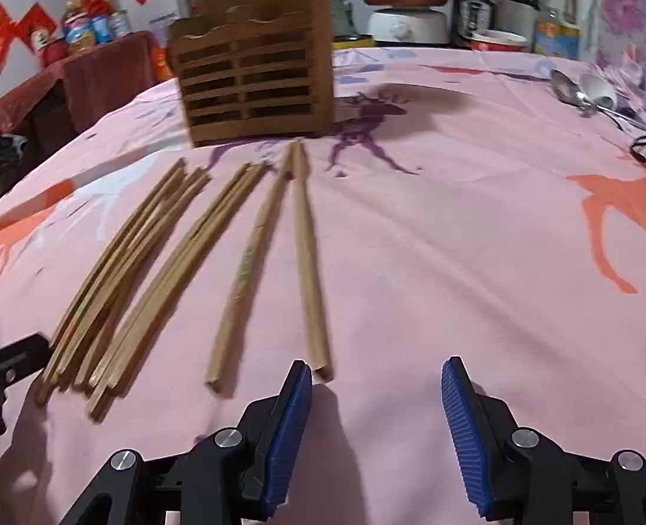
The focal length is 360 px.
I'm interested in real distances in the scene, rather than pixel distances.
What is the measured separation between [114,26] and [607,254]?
2396mm

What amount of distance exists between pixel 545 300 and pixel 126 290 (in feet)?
0.714

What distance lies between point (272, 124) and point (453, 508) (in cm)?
32.2

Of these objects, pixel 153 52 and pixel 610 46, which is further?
pixel 153 52

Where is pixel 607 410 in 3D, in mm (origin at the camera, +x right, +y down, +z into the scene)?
(99, 53, 92)

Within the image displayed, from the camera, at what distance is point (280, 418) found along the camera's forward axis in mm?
84

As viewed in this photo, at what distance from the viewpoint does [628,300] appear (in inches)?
4.99

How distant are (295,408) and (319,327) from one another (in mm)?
55

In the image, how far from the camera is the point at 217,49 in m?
0.283

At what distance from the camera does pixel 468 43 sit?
0.772 meters

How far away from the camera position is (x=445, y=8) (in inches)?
30.87

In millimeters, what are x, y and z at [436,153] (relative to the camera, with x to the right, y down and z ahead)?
(83, -83, 256)

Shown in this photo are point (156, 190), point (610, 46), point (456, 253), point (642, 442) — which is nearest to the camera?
point (642, 442)

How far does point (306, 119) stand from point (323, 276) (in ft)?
0.641

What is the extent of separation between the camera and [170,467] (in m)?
0.070

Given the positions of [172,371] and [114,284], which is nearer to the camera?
[172,371]

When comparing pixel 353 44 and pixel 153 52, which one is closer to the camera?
pixel 353 44

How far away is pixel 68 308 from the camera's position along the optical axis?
178 mm

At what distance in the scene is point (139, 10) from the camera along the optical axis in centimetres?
190.4

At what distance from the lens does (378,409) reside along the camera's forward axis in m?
0.115

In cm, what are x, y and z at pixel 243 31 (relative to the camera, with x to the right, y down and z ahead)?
(-7.6, -20.0, 26.6)

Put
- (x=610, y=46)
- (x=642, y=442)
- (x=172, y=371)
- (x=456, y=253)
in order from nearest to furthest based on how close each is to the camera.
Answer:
1. (x=642, y=442)
2. (x=172, y=371)
3. (x=456, y=253)
4. (x=610, y=46)

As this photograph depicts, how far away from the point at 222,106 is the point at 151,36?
2.209 meters
